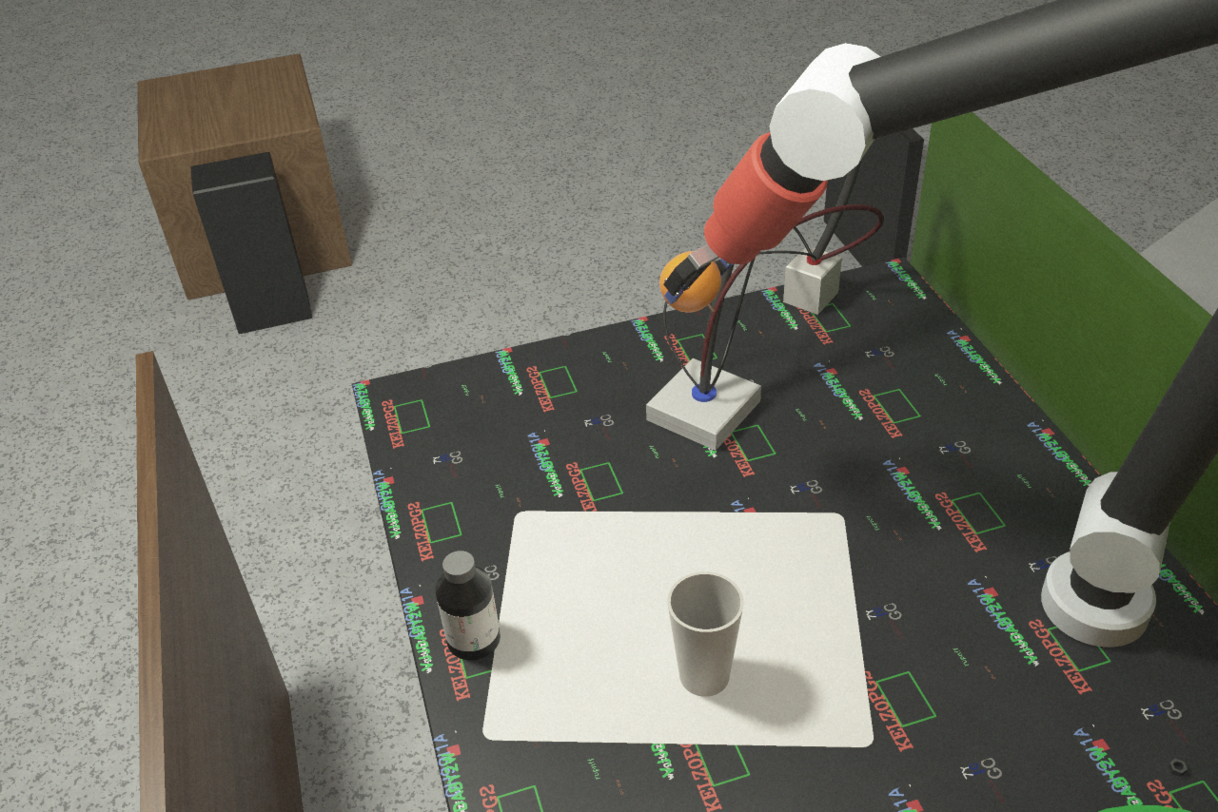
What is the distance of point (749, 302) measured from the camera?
1.588 meters

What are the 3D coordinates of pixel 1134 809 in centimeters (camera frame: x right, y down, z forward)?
(45.1, 34.7, 100.1)

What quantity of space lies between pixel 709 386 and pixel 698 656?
41.7cm

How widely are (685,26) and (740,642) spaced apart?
2881mm

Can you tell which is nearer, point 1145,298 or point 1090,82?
point 1145,298

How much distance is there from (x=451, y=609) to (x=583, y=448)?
1.088 ft

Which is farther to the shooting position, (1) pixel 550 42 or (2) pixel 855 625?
(1) pixel 550 42

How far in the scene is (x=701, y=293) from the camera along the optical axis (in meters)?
1.135

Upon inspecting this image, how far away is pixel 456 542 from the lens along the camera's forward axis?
1.287 meters

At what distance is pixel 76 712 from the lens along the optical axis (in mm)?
1860

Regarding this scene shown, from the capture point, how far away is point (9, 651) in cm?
195.6

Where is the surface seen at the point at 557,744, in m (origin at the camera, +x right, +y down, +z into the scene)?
(-0.049, 0.317, 1.093)

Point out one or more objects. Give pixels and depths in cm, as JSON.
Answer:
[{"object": "bottle", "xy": [467, 608], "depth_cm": 111.4}, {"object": "cup", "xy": [699, 647], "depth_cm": 105.9}]

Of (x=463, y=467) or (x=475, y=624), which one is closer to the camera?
(x=475, y=624)

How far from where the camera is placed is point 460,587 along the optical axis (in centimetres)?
111.0

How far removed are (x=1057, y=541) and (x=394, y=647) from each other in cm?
110.5

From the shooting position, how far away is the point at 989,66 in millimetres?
839

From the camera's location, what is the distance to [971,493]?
1305mm
